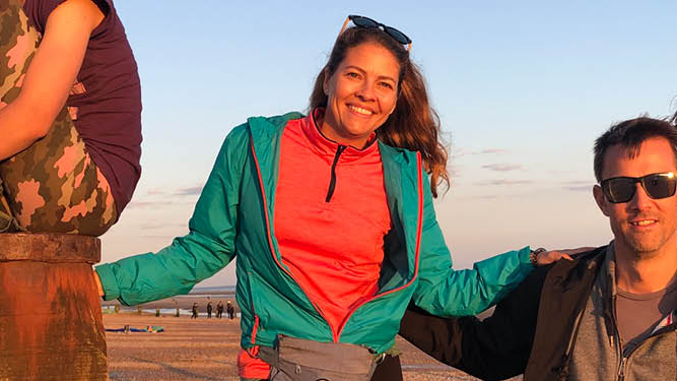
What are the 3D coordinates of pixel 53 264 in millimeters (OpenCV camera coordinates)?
(-1017, 265, 3256)

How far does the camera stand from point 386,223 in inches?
161

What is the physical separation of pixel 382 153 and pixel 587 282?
1118 millimetres

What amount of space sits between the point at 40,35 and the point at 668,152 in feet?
8.60

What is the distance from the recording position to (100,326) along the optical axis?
10.9 feet

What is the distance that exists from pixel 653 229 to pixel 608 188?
0.26 m

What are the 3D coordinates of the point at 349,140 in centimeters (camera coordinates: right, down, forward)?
(5, -23, 413)

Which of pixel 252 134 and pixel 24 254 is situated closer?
pixel 24 254

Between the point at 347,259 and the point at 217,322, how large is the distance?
5264 centimetres

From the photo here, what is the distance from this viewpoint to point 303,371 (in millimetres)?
3702

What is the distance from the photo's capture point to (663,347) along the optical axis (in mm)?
3577

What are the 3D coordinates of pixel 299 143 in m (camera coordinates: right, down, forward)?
(-0.18, -0.22, 4.13)

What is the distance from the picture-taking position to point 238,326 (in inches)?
1991

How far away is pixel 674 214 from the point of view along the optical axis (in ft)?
12.3

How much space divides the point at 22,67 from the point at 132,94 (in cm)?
65

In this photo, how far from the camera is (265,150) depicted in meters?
4.01

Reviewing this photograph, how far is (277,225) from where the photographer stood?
3904mm

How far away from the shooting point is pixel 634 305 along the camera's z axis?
3.77 metres

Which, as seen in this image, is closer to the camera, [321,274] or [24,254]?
[24,254]

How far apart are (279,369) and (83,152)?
1.18 m

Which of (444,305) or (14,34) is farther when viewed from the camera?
(444,305)
